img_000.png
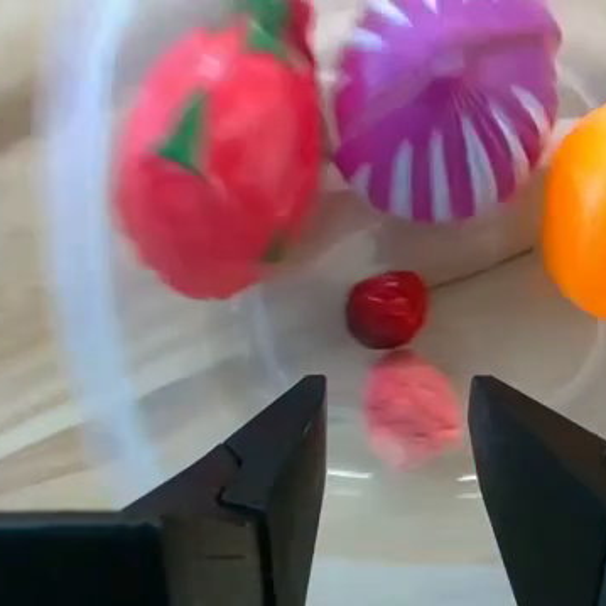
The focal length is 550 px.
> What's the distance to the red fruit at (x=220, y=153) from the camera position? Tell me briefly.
About 11.3 cm.
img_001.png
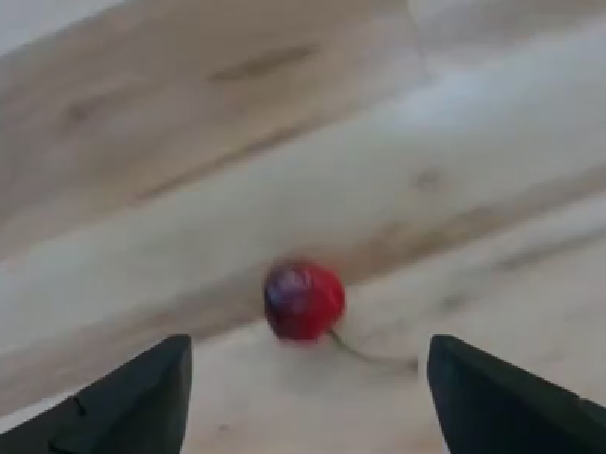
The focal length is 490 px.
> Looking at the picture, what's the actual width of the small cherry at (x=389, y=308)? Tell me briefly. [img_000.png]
2.3 cm, roughly.
